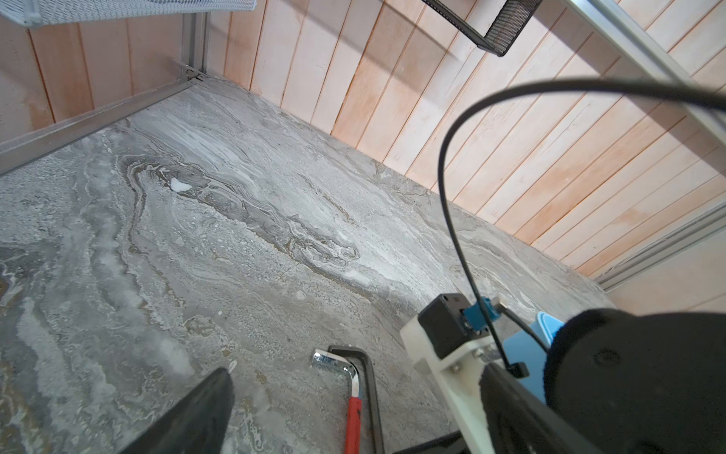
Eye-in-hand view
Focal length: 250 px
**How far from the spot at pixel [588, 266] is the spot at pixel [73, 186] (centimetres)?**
108.8

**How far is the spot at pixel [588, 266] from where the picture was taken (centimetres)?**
75.1

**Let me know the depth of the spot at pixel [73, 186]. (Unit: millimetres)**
236

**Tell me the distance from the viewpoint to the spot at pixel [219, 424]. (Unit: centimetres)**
8.5

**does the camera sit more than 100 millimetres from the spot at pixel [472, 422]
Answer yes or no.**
Yes.

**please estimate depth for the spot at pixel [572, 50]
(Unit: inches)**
18.5

